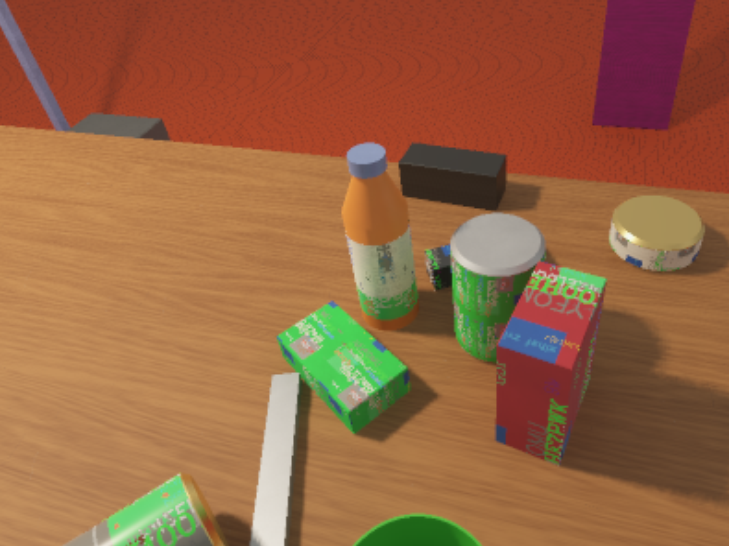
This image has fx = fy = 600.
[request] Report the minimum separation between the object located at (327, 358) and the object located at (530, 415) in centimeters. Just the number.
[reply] 8.0
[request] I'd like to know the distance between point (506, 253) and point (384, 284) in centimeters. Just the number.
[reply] 11.5
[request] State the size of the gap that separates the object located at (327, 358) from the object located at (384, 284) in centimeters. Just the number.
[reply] 1.9
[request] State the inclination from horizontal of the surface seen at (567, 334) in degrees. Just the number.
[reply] 0
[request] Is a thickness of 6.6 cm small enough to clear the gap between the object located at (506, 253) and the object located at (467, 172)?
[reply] Yes
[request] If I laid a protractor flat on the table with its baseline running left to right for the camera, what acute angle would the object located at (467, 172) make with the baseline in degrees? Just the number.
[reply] 25
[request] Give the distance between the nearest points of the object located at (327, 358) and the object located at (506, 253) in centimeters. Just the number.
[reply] 5.9
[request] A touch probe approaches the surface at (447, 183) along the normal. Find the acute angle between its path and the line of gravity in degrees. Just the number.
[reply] 90
